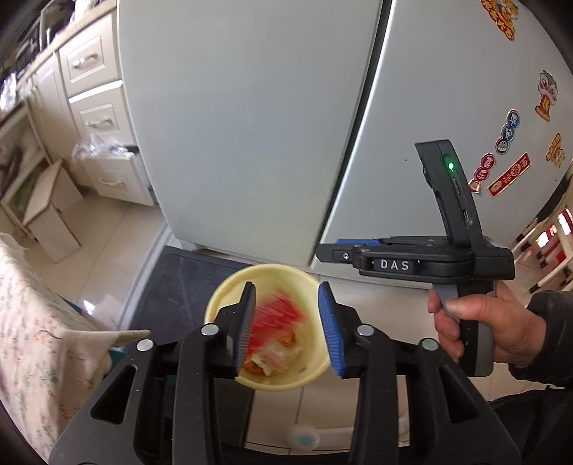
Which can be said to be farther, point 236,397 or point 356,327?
point 236,397

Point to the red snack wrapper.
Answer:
(278, 315)

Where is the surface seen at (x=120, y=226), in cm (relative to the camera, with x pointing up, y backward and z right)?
(2.4, -69.8, -65.1)

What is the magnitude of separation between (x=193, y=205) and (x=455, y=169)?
0.467 metres

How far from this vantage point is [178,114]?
283 mm

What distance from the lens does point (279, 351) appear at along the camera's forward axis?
47.5cm

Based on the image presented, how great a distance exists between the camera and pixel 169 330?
0.511 m

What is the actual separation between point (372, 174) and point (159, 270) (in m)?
0.650

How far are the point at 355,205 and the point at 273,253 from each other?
25.2cm

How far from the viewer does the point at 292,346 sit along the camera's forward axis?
0.485 m

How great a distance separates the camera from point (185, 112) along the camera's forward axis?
280 millimetres

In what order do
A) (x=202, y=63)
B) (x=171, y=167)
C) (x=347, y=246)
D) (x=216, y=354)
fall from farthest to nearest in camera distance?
(x=171, y=167), (x=202, y=63), (x=347, y=246), (x=216, y=354)

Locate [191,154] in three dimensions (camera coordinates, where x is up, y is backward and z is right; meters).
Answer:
(0.137, -0.346, -0.163)

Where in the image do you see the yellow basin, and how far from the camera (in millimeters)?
[229, 286], 367 millimeters

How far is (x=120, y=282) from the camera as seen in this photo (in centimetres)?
56.8

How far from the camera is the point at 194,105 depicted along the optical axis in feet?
0.887

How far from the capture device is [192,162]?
35.9cm

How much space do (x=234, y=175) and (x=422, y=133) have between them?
30.8 cm

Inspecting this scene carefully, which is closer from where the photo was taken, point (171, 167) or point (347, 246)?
point (347, 246)
